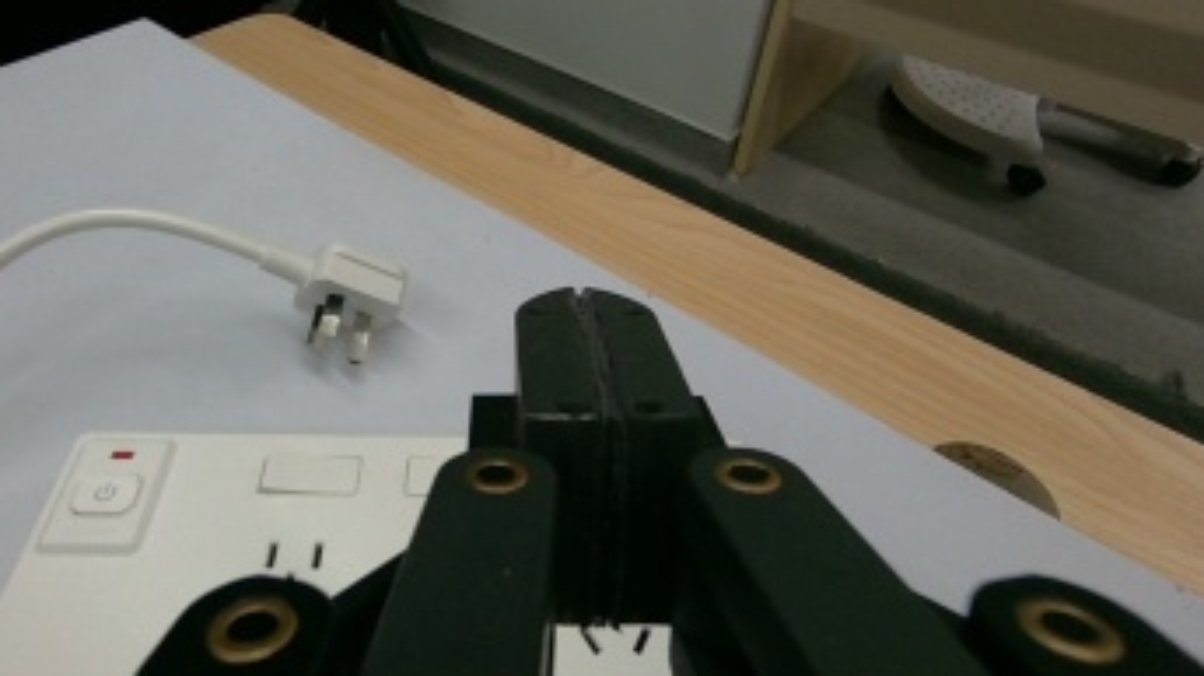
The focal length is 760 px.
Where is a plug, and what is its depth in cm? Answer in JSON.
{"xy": [351, 292], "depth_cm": 28.1}
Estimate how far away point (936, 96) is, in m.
1.554
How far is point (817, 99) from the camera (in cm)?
167.6
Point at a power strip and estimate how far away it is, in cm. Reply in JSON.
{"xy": [183, 513], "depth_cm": 22.1}
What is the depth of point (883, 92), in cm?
179.1
